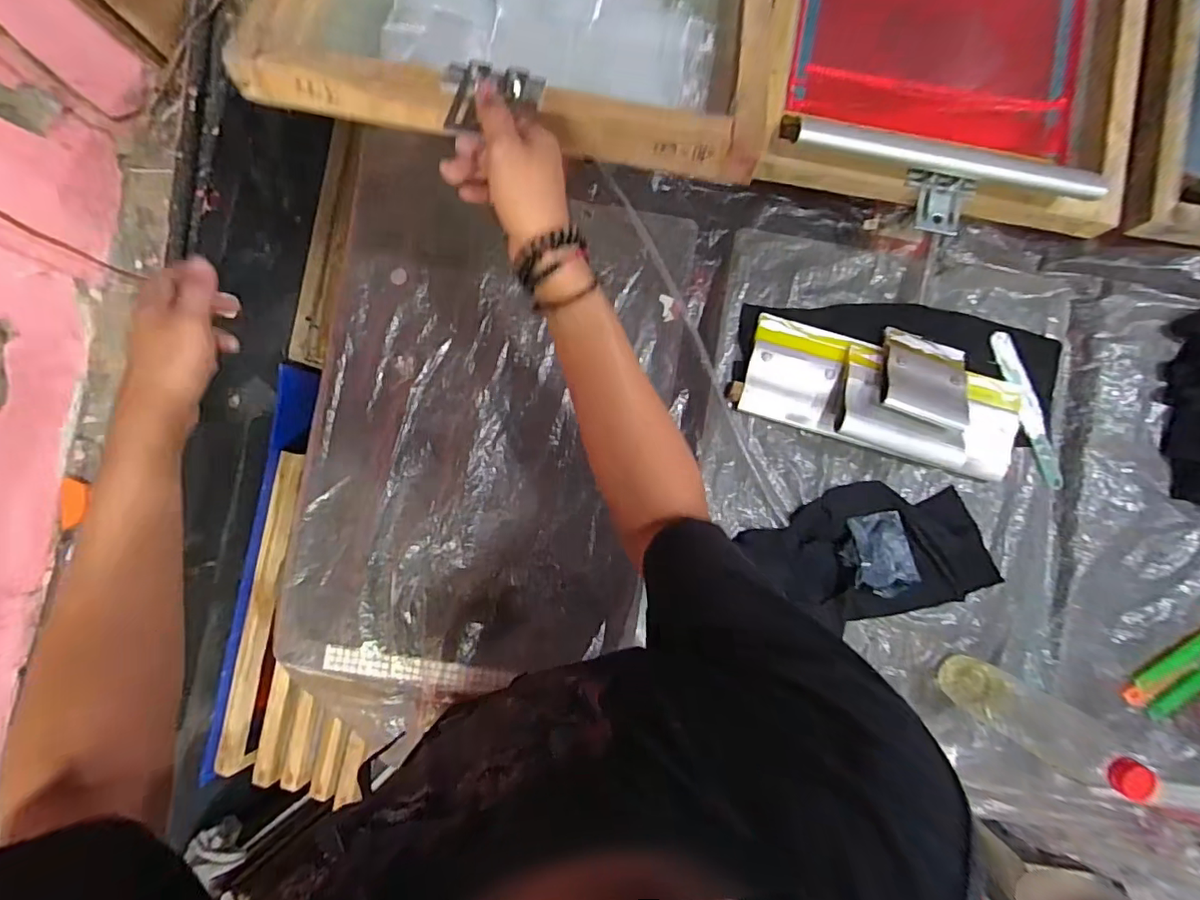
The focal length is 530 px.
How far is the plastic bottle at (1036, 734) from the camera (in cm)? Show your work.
Opposite edges: (941, 662), (1157, 797)
Actual size ≈ 26.6 cm
Size in pixels = √((1157 - 941)² + (797 - 662)²) = 255 px
Distance from the camera = focal length × actual size / size in pixels = 530 × 26.6 / 255 = 55.3 cm
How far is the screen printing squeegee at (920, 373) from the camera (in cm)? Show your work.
Opposite edges: (887, 328), (963, 431)
Actual size ≈ 15.6 cm
Size in pixels = √((963 - 887)² + (431 - 328)²) = 128 px
Distance from the camera = focal length × actual size / size in pixels = 530 × 15.6 / 128 = 64.6 cm
